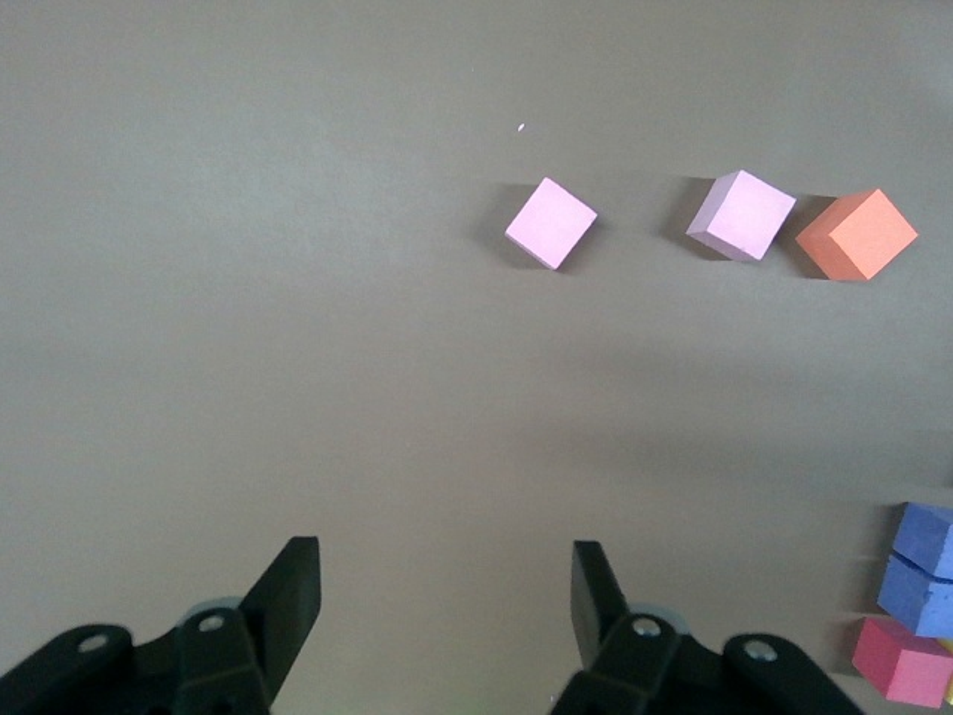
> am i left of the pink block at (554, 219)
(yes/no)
yes
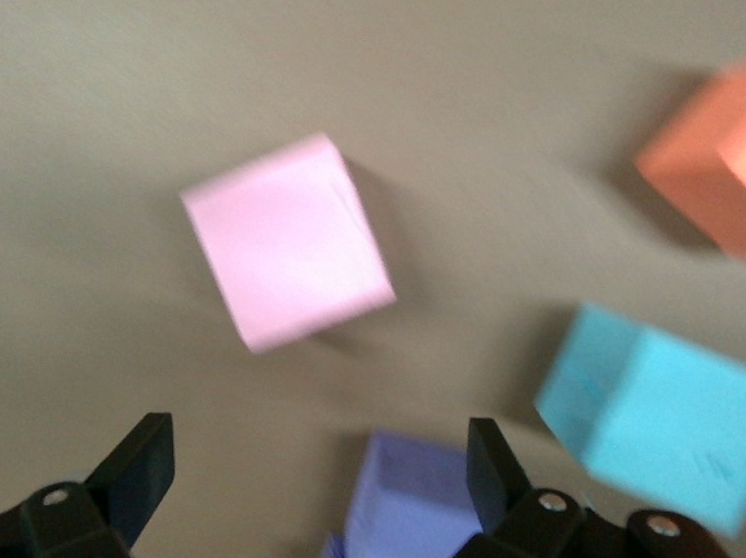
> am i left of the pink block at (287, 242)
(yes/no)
no
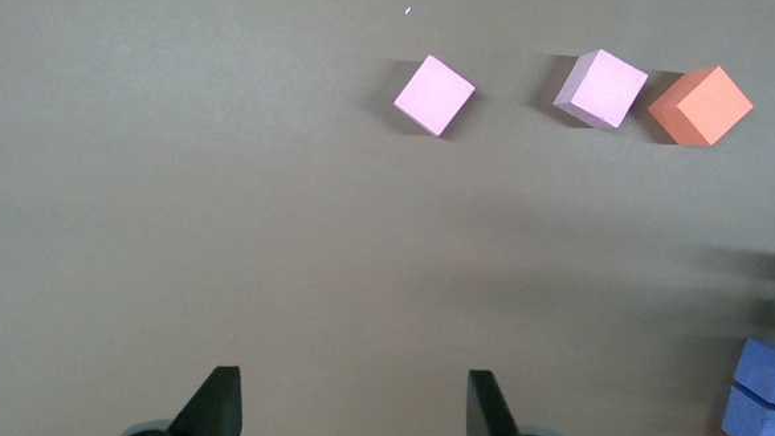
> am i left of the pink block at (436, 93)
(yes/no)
yes
